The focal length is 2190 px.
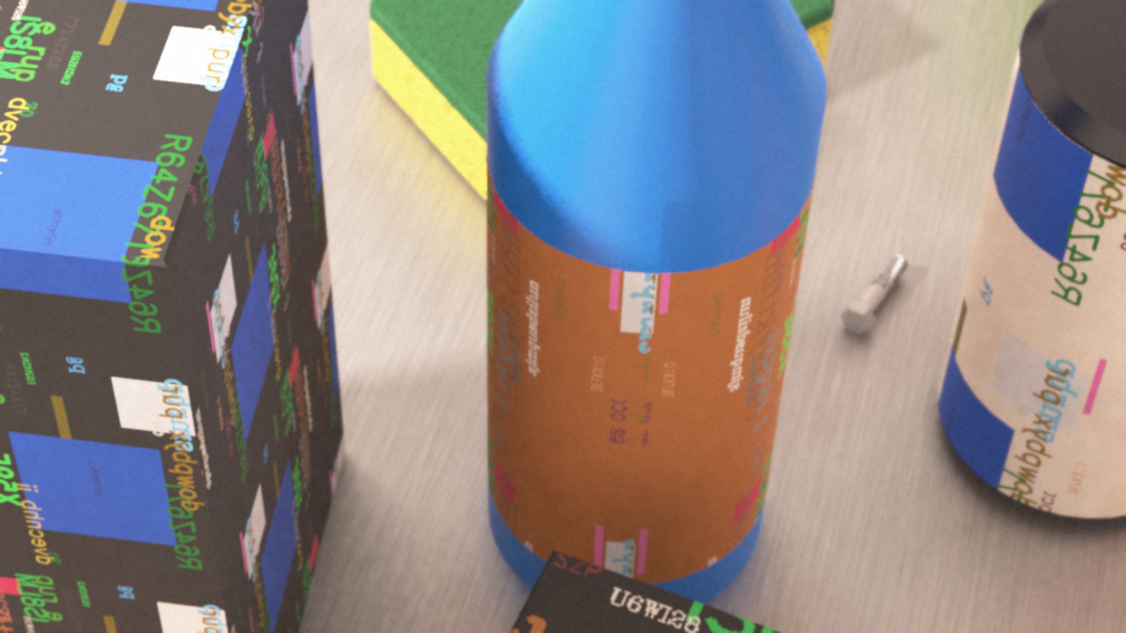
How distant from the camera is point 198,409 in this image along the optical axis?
37.6cm

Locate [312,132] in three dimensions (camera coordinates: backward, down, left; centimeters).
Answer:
(-44.9, -3.8, 5.1)

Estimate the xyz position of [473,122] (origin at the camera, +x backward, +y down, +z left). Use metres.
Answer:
(-0.576, -0.051, 0.023)

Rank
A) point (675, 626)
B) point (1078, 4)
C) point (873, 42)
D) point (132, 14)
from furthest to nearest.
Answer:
point (873, 42) > point (1078, 4) > point (675, 626) > point (132, 14)

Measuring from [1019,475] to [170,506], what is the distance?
218 millimetres

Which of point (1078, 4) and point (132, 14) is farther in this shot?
point (1078, 4)

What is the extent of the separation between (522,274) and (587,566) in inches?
2.36

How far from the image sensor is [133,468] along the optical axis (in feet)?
1.265

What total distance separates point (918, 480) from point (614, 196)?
16.5 cm

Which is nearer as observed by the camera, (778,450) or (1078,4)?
(1078,4)

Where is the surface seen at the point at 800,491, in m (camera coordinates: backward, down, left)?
(-0.531, 0.042, -0.057)

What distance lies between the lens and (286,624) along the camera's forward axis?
0.483 m

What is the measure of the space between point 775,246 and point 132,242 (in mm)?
135

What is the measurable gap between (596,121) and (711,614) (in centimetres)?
10.3

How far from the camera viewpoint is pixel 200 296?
1.207 ft

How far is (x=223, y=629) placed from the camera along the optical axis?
42.1 centimetres

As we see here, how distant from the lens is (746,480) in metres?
0.483

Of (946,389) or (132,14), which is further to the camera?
(946,389)

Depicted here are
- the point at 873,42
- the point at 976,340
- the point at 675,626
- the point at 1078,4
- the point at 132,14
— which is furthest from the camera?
the point at 873,42

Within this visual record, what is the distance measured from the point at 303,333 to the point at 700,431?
0.086 m

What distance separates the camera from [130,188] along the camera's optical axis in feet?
1.162

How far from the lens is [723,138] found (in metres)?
0.399

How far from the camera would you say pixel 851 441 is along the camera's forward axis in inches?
21.32
